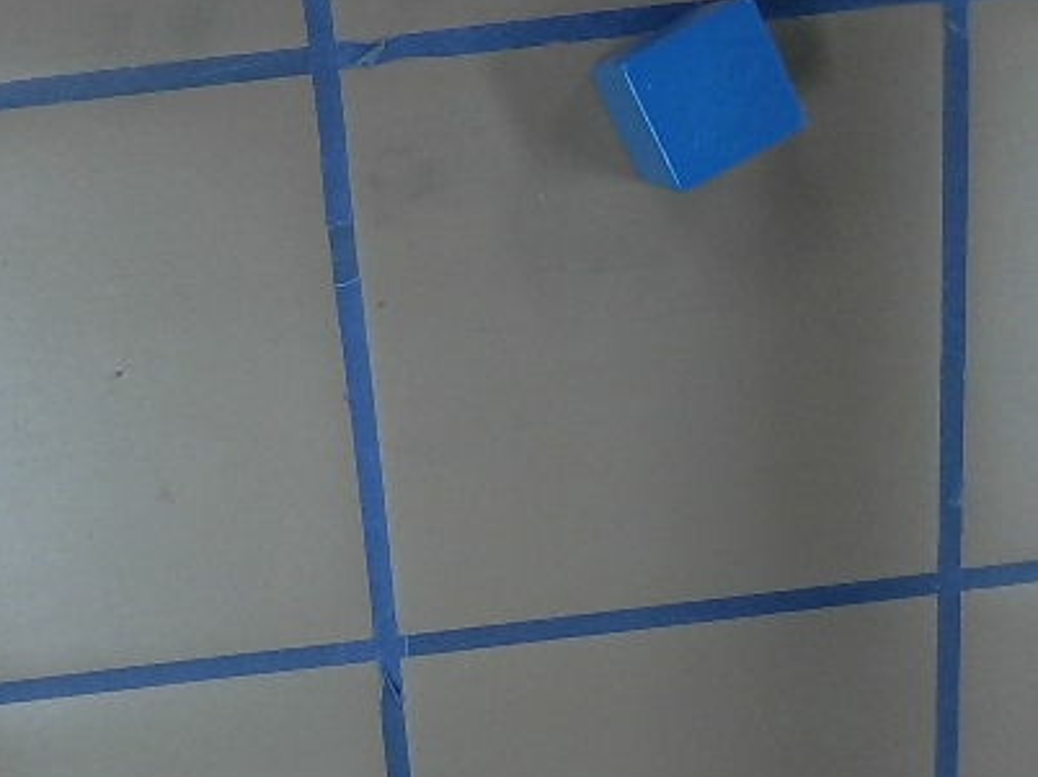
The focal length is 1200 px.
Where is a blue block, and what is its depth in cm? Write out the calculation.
Position in the image: (703, 96)
Opposite edges: (620, 136), (779, 56)
Size in the image = √((779 - 620)² + (136 - 56)²) = 178 px
Physical size ≈ 5.9 cm
Depth = focal length × physical size / size in the image = 1200 × 5.9 / 178 = 39.8 cm
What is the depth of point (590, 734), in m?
0.52
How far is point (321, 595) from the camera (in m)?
0.50
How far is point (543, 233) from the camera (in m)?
0.46
